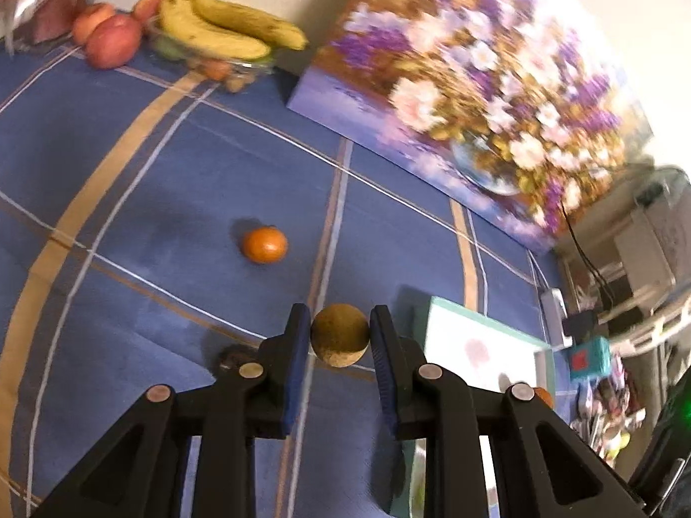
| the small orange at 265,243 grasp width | 3.8 cm. |
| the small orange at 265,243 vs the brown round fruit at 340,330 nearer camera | The brown round fruit. |
